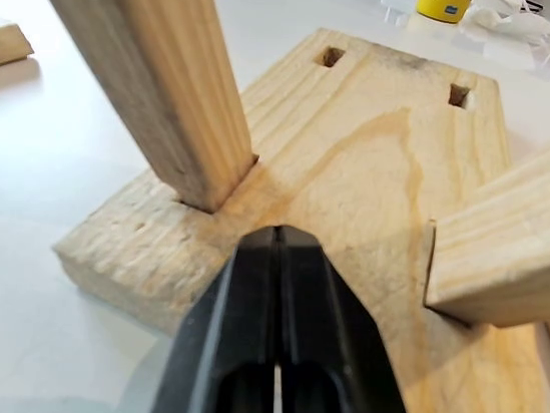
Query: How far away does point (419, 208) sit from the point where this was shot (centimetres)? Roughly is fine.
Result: 12 centimetres
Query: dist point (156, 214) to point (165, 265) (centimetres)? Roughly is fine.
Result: 2 centimetres
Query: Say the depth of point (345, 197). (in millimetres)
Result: 116 millimetres
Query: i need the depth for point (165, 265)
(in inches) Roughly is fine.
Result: 3 inches
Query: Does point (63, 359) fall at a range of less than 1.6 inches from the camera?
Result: no
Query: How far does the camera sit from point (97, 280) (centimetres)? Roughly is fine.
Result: 9 centimetres
